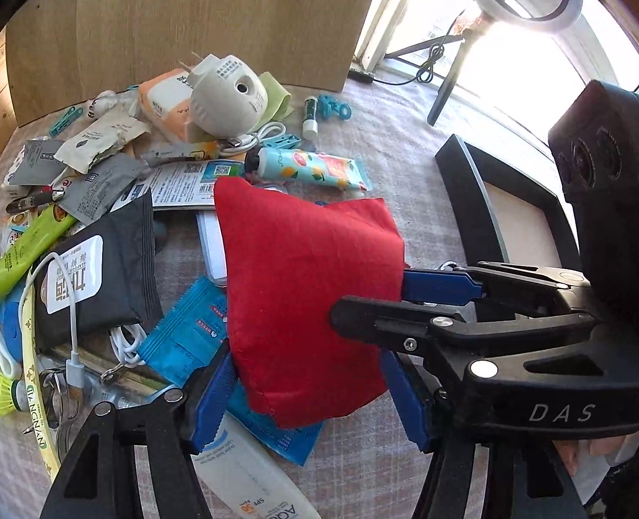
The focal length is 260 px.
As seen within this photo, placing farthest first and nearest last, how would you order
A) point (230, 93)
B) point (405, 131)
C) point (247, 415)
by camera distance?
point (405, 131) > point (230, 93) > point (247, 415)

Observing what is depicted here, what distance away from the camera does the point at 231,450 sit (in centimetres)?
11.1

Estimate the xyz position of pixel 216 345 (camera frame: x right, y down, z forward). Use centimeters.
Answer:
(-5.9, 4.9, 13.6)

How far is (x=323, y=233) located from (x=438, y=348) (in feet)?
0.213

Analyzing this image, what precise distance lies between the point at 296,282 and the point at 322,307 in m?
0.015

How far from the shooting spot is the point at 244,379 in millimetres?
102

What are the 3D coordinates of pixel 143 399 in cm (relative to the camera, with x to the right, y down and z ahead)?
(-11.6, 9.0, 12.5)

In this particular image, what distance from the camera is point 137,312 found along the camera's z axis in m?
0.107

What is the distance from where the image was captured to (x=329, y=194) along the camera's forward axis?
227mm

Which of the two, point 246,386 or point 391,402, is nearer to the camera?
point 246,386

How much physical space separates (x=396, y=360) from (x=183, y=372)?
0.348 ft

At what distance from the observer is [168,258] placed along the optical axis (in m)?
0.168

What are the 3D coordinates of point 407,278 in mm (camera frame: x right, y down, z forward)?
(49, 10, 139)

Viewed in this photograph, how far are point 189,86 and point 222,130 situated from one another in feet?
0.259

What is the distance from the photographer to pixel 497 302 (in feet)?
0.379

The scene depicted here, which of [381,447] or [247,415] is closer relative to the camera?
[247,415]

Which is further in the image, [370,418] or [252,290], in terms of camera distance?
[370,418]

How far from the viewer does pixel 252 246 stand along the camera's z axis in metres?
0.105

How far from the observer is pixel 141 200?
0.131 m

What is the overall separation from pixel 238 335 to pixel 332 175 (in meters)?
0.148

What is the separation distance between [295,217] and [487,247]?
0.206m

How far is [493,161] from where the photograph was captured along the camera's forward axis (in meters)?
0.286

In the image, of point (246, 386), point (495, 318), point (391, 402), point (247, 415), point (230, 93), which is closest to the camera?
point (246, 386)
